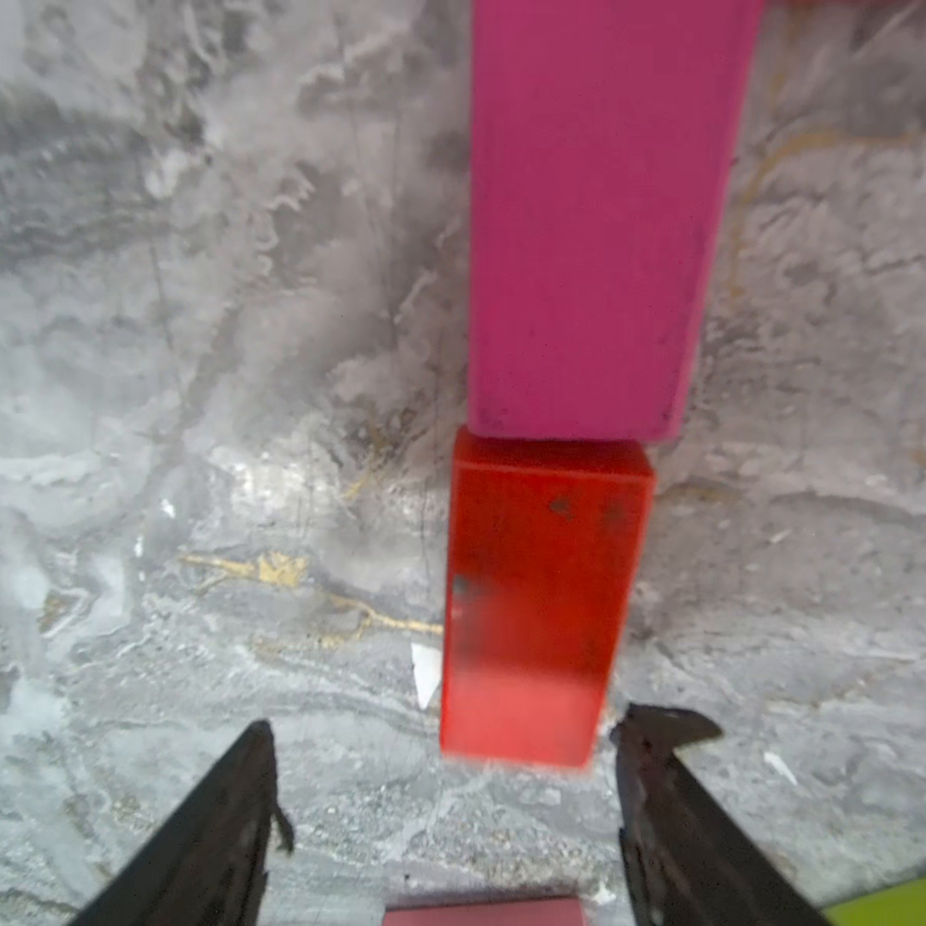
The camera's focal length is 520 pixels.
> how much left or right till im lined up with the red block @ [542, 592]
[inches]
0.5 in to the right
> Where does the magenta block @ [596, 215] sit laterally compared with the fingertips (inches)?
0.6 in to the right
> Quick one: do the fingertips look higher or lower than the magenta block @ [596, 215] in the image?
lower
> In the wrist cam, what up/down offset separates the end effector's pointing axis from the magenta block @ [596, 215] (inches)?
3.3 in up
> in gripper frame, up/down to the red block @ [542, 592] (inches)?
1.4 in up
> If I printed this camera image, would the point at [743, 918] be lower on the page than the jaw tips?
yes
